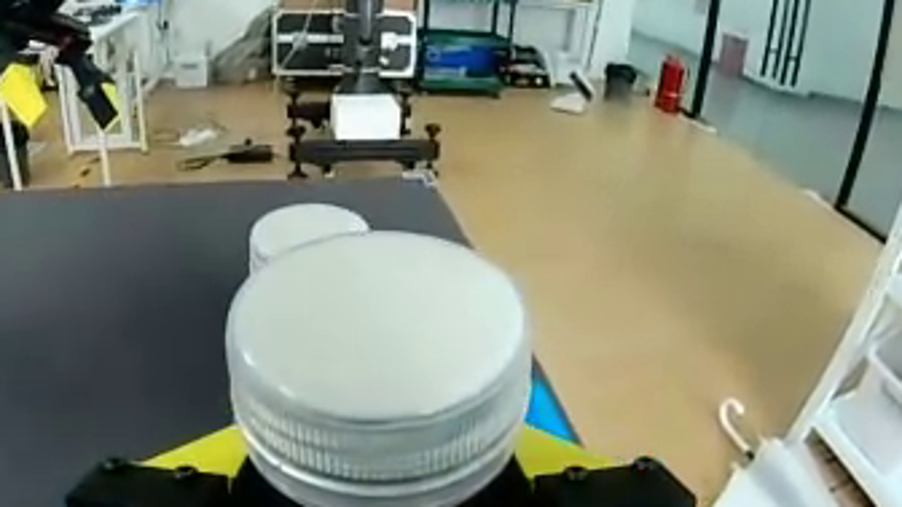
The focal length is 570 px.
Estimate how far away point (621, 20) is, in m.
4.513
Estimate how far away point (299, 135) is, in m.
2.797
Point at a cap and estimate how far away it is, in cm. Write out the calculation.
Location: (379, 344)
Edges: (232, 376), (530, 376)
Size in the image = 530 - 232 = 298 px
Actual size ≈ 4.2 cm
Distance from the camera = focal length · actual size / size in the image = 570 · 4.2 / 298 = 8.0 cm
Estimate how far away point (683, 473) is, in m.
1.195
